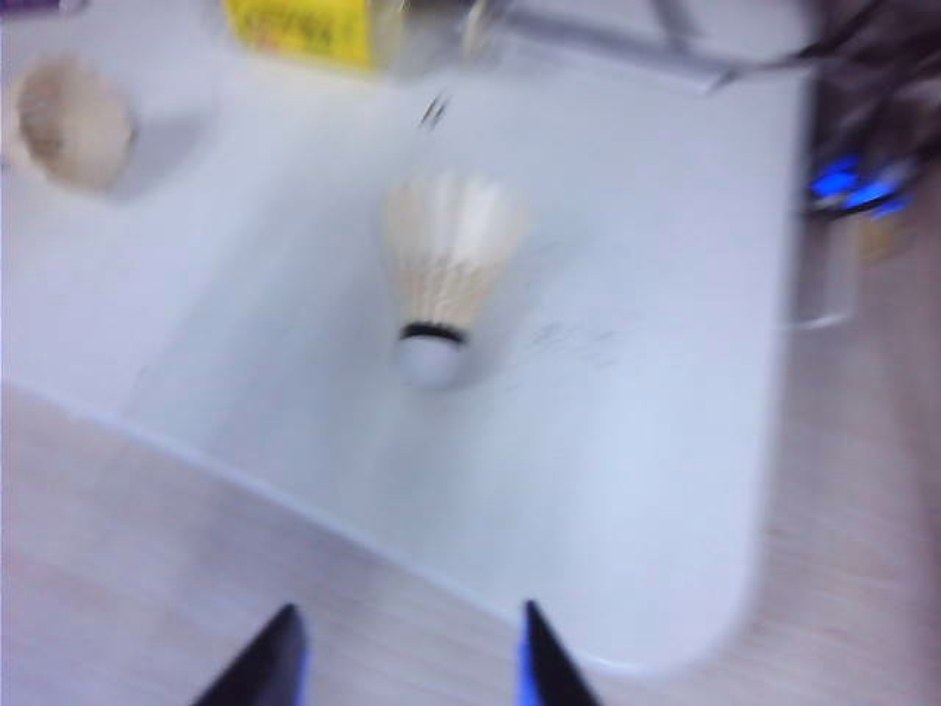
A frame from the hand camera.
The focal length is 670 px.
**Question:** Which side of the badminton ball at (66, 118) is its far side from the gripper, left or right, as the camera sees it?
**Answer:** Left.

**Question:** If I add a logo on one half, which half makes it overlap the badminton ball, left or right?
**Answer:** Left.

